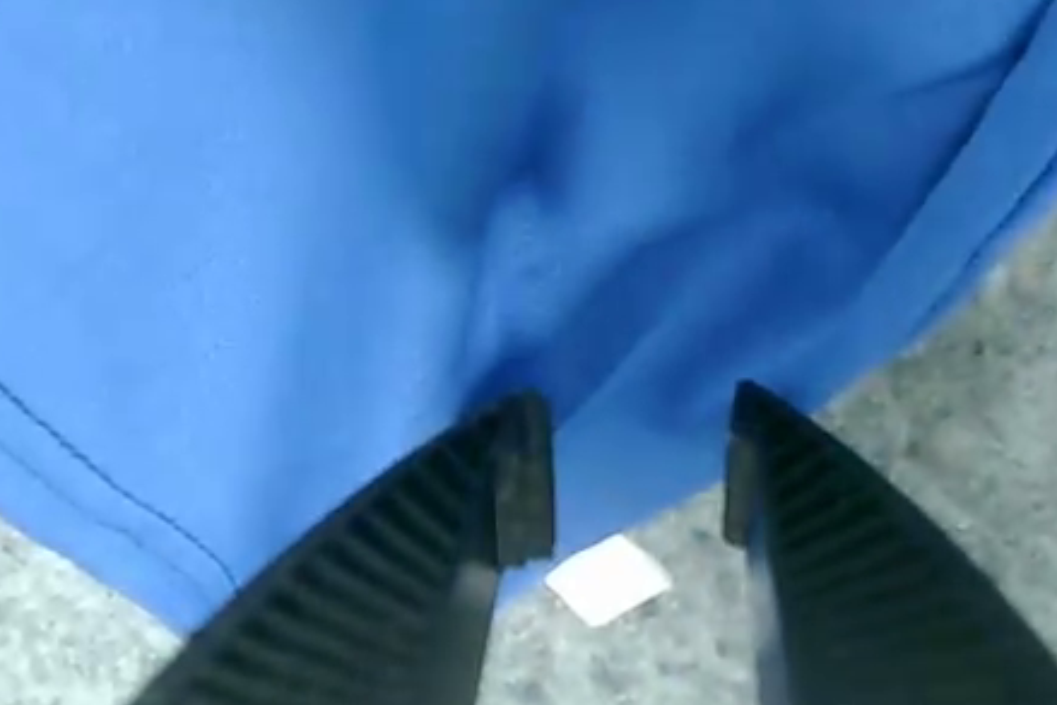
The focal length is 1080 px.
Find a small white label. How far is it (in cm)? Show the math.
Location: (607, 581)
Edges: (567, 603), (651, 556)
Apparent span = √((651 - 567)² + (603 - 556)²) = 96 px
Actual span ≈ 1.7 cm
Distance = focal length × actual span / apparent span = 1080 × 1.7 / 96 = 19.1 cm
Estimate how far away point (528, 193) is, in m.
0.144
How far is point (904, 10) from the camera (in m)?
0.128
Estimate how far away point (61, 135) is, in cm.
13.9
